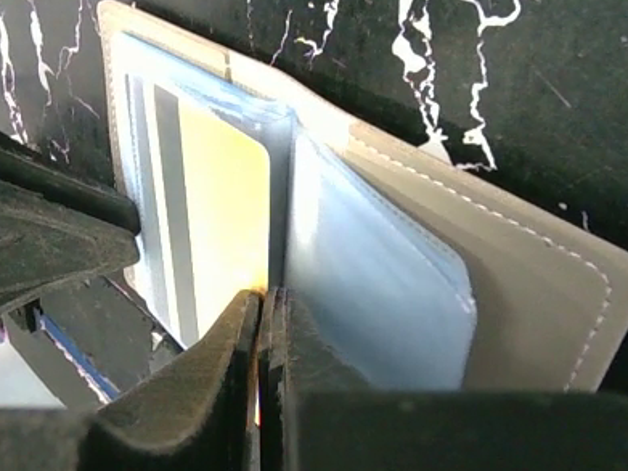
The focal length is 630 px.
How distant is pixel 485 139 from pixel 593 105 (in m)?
0.02

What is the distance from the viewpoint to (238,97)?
142 mm

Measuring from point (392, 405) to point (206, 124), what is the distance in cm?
12.2

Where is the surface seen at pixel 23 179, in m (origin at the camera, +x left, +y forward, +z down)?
(0.084, 0.180, -0.016)

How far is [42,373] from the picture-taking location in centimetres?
37.3

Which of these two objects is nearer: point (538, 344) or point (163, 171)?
point (538, 344)

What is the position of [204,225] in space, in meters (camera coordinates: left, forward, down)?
(0.028, 0.164, -0.003)

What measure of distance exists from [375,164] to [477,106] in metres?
0.02

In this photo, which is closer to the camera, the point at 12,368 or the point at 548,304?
the point at 548,304

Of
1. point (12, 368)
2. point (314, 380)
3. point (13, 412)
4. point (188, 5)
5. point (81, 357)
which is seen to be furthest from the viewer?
point (12, 368)

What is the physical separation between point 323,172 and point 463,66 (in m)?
0.03

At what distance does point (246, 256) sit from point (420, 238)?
5.2 cm

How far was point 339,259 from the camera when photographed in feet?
0.42

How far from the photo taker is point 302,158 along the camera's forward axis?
0.432ft

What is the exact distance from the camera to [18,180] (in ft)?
0.59

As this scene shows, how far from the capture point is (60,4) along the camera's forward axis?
0.678 feet

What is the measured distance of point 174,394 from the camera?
0.272 ft

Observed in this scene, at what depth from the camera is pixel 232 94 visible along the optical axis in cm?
14.4

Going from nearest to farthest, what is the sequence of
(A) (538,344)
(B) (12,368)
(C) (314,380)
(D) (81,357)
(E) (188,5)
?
(C) (314,380) → (A) (538,344) → (E) (188,5) → (D) (81,357) → (B) (12,368)

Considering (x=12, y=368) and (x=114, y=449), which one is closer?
(x=114, y=449)

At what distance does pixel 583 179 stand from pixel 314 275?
5.8 centimetres

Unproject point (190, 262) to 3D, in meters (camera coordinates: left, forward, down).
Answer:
(0.035, 0.176, 0.008)

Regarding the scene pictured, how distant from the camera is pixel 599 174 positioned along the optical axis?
101mm
